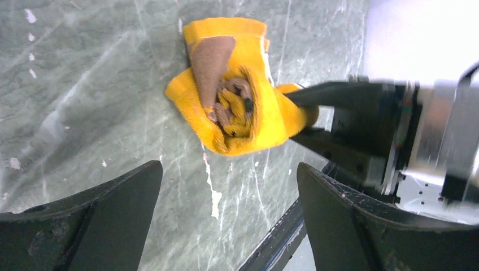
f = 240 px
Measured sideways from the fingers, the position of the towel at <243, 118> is one centimetre right.
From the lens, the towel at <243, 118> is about eighteen centimetres away.
